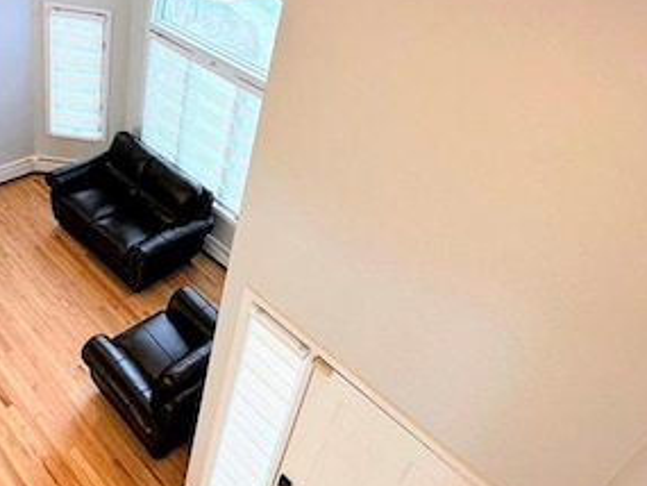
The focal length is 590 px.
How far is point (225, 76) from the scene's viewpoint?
5201mm

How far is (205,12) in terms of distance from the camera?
524 cm

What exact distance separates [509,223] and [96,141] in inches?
215

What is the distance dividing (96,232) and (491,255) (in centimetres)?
423

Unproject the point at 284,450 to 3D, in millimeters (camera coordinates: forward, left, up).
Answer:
(3088, 231, -986)

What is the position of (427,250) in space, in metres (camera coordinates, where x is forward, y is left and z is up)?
(2.10, -0.32, -0.01)

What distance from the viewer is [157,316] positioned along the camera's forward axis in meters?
4.60

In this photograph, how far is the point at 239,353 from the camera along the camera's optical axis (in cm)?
302

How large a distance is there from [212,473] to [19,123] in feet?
14.3

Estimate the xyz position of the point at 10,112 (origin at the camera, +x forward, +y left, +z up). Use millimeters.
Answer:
(5720, 3389, 1389)

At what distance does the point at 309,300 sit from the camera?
254 centimetres

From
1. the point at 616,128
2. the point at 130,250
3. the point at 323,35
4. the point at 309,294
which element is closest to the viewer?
the point at 616,128

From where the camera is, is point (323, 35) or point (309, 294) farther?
point (309, 294)

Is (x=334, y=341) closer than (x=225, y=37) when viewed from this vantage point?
Yes

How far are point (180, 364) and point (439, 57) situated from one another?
2863 millimetres

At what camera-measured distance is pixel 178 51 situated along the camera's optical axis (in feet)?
17.9

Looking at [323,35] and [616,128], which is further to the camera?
[323,35]

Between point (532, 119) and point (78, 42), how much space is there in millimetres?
5256

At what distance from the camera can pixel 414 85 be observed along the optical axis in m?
1.90

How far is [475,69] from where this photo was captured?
178 cm

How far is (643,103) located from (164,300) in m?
4.51

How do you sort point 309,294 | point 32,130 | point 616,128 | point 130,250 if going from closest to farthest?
point 616,128
point 309,294
point 130,250
point 32,130

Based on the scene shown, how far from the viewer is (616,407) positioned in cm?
193
